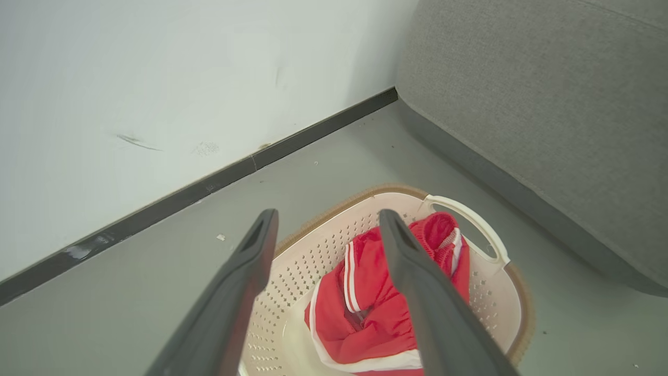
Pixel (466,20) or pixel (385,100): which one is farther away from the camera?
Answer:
Farther: pixel (385,100)
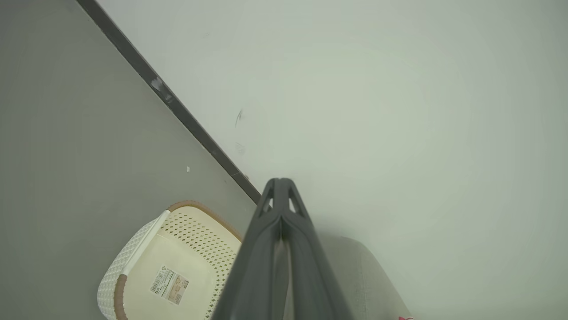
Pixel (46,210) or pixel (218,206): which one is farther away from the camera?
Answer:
Farther: pixel (218,206)
